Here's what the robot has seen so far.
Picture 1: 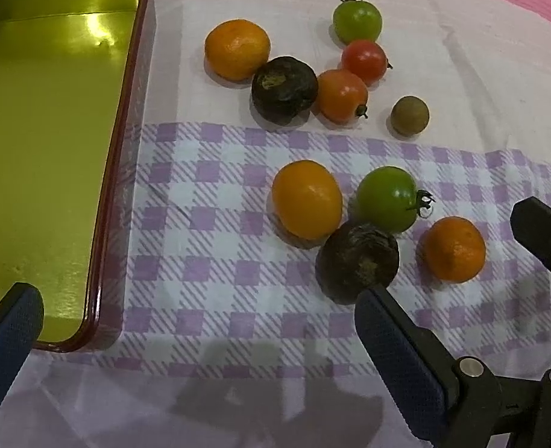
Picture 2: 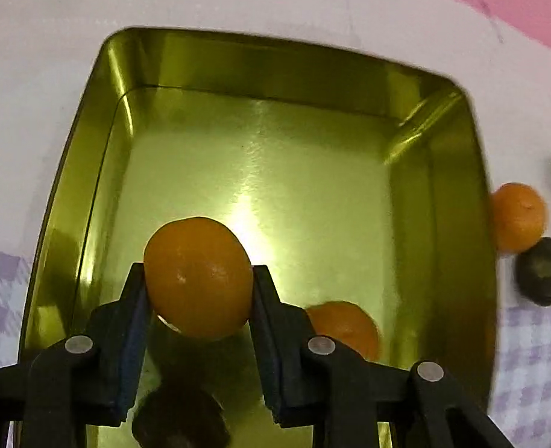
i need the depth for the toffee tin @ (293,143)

It's 18.3 centimetres away.

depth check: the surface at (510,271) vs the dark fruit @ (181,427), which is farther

The surface at (510,271) sits farther back.

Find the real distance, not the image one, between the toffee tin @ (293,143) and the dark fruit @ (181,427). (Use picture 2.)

Roughly 13.9 centimetres in a straight line.

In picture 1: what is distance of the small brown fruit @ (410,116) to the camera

It's 21.5 centimetres away.

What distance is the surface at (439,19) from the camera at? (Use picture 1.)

28.6 centimetres from the camera.

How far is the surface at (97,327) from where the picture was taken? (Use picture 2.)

Approximately 8.3 centimetres.

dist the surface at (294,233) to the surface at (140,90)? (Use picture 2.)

The distance is about 10.5 centimetres.

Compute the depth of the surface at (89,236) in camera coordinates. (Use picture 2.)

About 14.9 centimetres.

